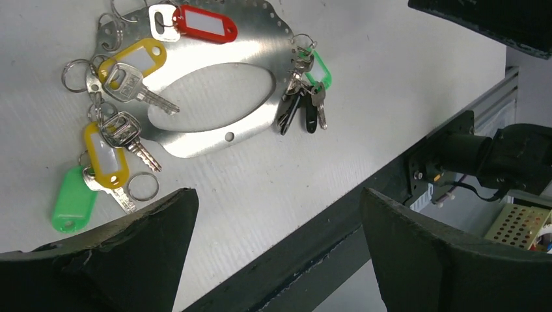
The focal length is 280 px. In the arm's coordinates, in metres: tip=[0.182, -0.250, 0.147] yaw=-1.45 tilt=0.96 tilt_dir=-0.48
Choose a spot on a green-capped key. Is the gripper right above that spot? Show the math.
Green-capped key: at (77, 196)
Going straight down, the gripper lands at: (194, 166)
Offset right in the image ≈ -0.082 m
Offset up in the image ≈ -0.013 m
Image right, in the arm's axes = (cos(yaw), sin(yaw)) = (cos(-1.45), sin(-1.45)) = (0.121, -0.993)
Image up, in the arm's axes = (-sin(yaw), cos(yaw)) = (0.993, 0.121)
Move = offset right * image right + offset up * image up = -0.082 * (0.121, -0.993) + (-0.013) * (0.993, 0.121) = (-0.023, 0.080) m
Goal = tip + move = (0.182, -0.250) + (-0.023, 0.080) = (0.159, -0.170) m
Distance to move = sqrt((-0.023)^2 + 0.080^2) = 0.083 m
Lined up (within 0.02 m)? 0.083 >= 0.02, so no
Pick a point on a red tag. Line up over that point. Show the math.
Red tag: at (202, 24)
Going straight down, the gripper lands at: (194, 166)
Offset right in the image ≈ 0.002 m
Offset up in the image ≈ 0.109 m
Image right, in the arm's axes = (cos(yaw), sin(yaw)) = (cos(-1.45), sin(-1.45)) = (0.121, -0.993)
Image up, in the arm's axes = (-sin(yaw), cos(yaw)) = (0.993, 0.121)
Move = offset right * image right + offset up * image up = 0.002 * (0.121, -0.993) + 0.109 * (0.993, 0.121) = (0.108, 0.011) m
Goal = tip + move = (0.182, -0.250) + (0.108, 0.011) = (0.290, -0.239) m
Distance to move = sqrt(0.108^2 + 0.011^2) = 0.109 m
Already lined up (within 0.02 m)? 0.109 >= 0.02, so no
